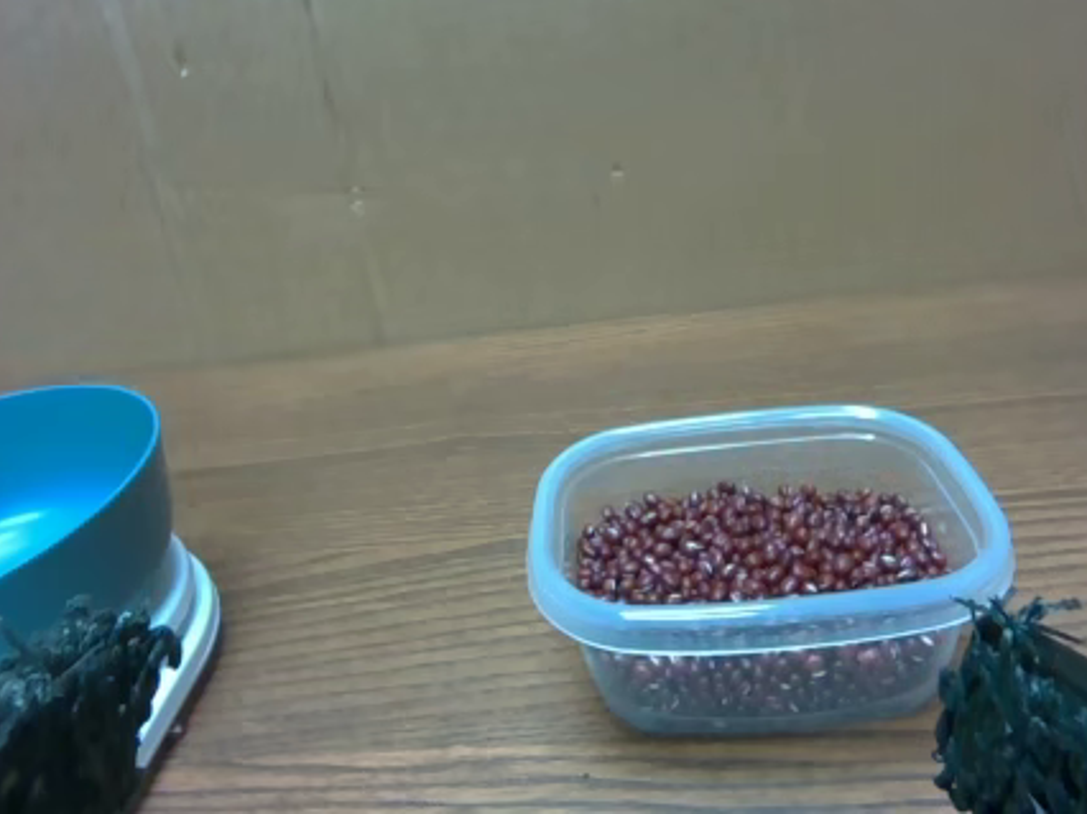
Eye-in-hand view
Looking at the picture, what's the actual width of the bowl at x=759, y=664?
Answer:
0.149 m
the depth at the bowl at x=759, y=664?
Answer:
0.255 m
